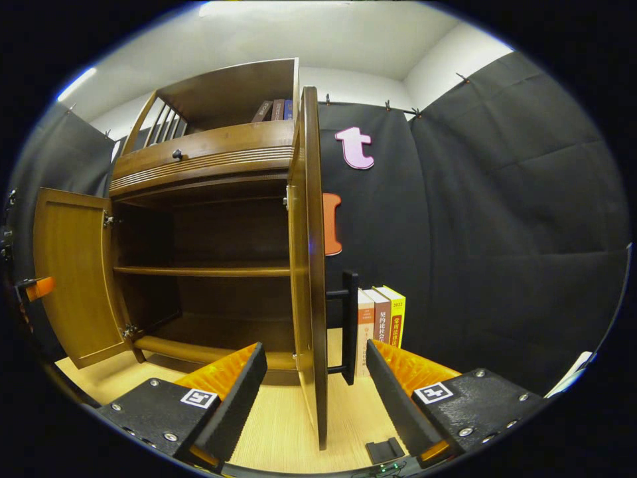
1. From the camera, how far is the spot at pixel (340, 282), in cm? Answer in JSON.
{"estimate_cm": 100.7}
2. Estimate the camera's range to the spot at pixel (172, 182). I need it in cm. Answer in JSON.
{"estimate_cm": 42.0}
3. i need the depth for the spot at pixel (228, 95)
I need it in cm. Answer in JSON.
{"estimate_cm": 65.9}
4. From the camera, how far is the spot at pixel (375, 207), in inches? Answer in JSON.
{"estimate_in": 40.1}
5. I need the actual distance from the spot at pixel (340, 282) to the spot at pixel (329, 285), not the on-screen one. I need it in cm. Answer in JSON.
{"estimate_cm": 5.7}
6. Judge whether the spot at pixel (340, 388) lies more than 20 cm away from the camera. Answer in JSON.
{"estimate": true}
